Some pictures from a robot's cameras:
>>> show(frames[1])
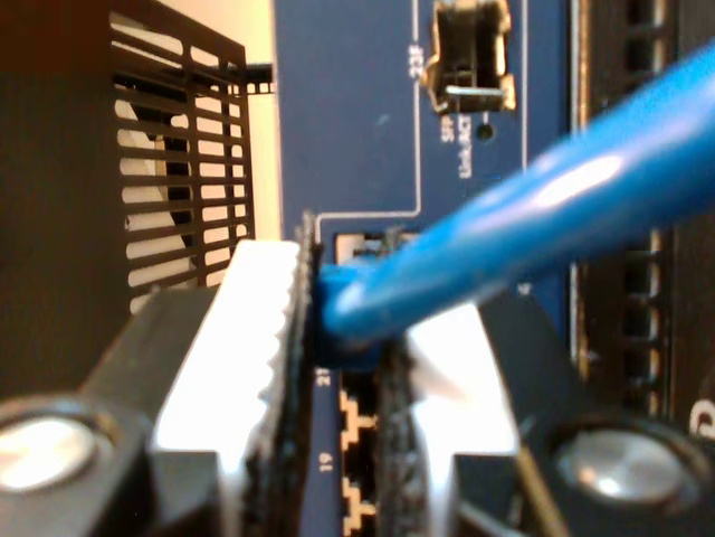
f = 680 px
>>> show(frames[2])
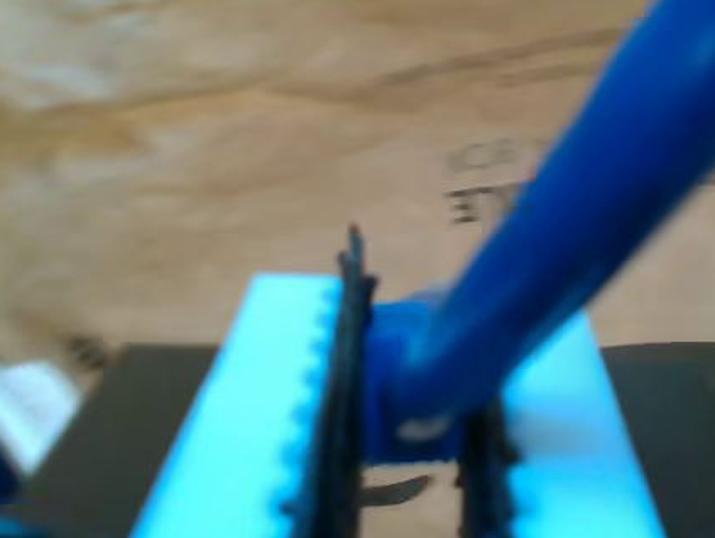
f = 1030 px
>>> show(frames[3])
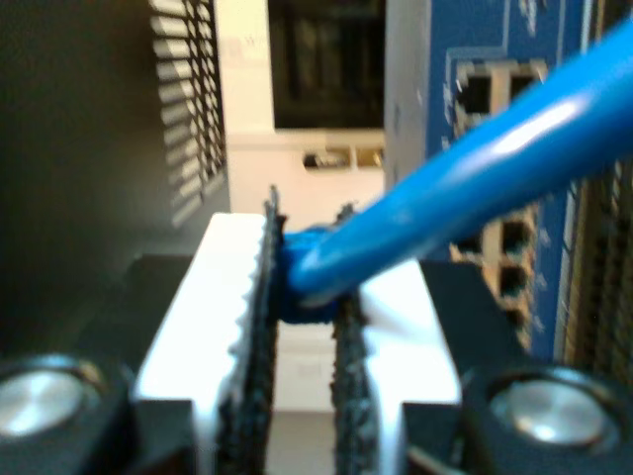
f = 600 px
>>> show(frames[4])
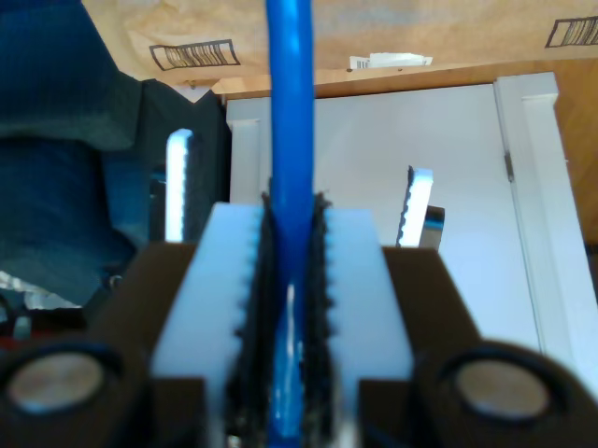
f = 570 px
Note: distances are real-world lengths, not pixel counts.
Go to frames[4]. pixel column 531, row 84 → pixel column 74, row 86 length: 160.0 centimetres.
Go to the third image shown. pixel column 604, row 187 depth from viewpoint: 17.5 centimetres.
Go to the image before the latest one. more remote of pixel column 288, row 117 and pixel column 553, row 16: Pixel column 288, row 117.
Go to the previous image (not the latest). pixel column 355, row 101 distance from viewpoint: 195.3 centimetres.
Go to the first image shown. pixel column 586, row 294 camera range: 8.7 centimetres.
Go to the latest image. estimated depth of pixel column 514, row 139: 198.9 centimetres.
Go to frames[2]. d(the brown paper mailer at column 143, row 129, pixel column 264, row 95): 4.2 centimetres.
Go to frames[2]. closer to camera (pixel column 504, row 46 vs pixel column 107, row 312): Pixel column 504, row 46.
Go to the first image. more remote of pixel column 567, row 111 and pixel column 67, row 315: Pixel column 67, row 315.
